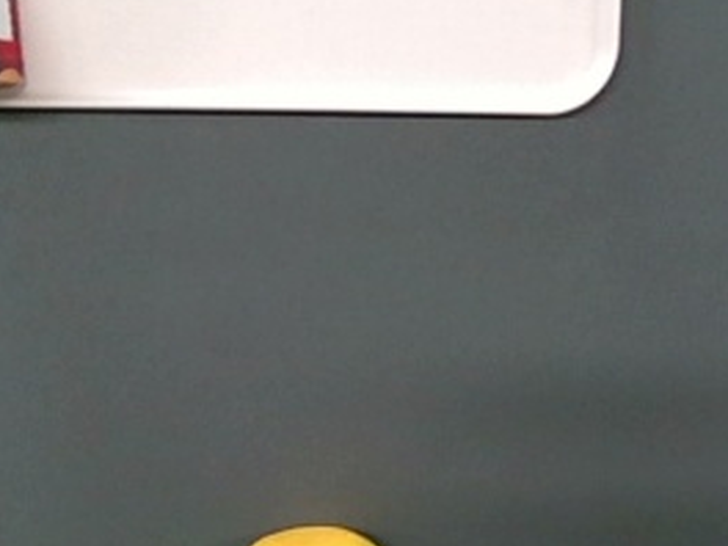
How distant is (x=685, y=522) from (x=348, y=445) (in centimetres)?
19.2

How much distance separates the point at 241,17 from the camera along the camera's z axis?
0.549 metres

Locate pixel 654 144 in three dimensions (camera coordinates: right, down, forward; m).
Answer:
(0.150, -0.066, 0.544)

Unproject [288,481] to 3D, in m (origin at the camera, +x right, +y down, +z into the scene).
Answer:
(-0.041, 0.115, 0.592)

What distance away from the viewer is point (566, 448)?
0.576 metres

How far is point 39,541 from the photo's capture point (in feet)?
1.999

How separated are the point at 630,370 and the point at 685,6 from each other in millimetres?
190

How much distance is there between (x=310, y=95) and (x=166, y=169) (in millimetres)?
84

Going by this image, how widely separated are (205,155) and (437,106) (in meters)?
0.122

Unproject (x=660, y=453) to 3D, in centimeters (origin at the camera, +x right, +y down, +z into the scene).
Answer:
(16.3, 9.9, 57.3)

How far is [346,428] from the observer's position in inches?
22.98

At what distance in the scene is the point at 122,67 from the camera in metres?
0.558

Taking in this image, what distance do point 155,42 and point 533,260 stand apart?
0.222 meters

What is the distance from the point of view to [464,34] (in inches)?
21.31

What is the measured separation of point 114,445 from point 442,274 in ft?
0.670

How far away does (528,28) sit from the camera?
21.18 inches

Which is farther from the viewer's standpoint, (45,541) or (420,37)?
(45,541)

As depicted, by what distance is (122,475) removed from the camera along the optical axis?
59.9 cm

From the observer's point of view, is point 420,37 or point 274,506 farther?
point 274,506

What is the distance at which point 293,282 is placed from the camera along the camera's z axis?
1.874ft
